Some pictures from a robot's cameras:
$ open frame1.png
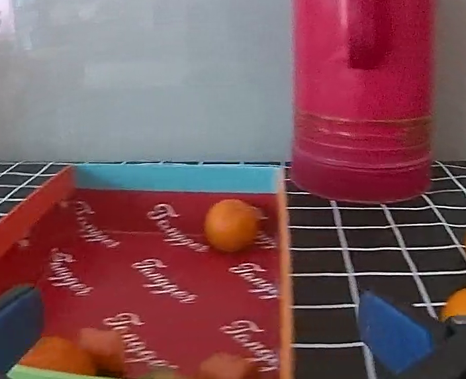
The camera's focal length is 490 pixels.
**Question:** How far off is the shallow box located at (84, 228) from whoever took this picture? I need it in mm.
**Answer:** 399

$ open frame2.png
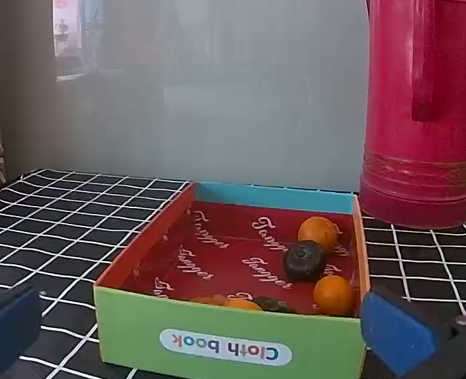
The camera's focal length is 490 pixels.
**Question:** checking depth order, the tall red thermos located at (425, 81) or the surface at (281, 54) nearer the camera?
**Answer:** tall red thermos located at (425, 81)

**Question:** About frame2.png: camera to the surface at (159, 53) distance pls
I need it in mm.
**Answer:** 725

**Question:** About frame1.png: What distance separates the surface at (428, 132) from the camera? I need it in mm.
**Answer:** 464

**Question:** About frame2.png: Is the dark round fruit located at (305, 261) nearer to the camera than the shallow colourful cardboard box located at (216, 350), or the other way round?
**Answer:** shallow colourful cardboard box

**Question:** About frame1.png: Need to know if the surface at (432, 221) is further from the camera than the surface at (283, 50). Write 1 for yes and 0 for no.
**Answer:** 0

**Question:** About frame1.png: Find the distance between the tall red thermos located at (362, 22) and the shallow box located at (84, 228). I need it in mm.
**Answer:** 285

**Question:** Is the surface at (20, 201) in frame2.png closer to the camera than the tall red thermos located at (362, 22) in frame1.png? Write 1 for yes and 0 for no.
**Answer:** 0

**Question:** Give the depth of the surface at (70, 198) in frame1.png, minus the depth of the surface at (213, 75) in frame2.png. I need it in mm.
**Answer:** -334

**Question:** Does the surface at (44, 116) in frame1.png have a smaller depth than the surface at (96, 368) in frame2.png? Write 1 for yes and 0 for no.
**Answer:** 0

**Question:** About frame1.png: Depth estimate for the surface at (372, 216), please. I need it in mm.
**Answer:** 429

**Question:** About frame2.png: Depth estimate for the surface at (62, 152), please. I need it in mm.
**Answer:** 800

